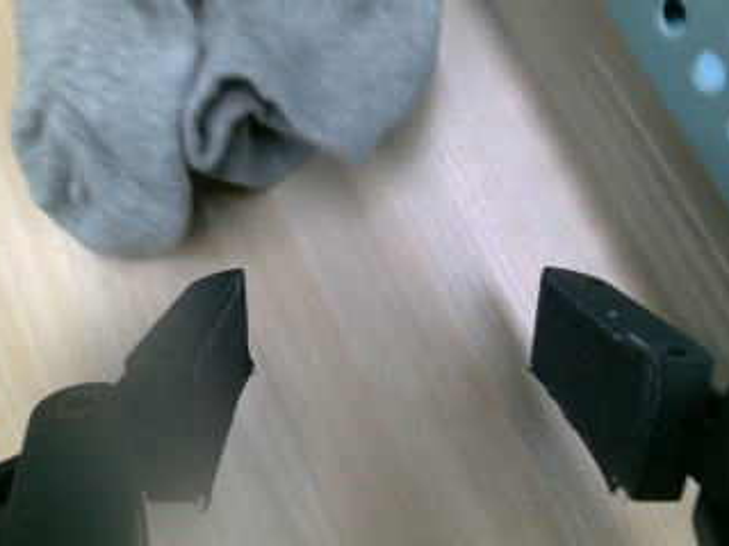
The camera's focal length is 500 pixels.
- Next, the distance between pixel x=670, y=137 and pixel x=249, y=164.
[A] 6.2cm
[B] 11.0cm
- B
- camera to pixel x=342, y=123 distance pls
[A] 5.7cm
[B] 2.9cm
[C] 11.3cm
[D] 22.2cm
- C
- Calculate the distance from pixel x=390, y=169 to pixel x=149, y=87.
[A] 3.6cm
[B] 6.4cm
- B
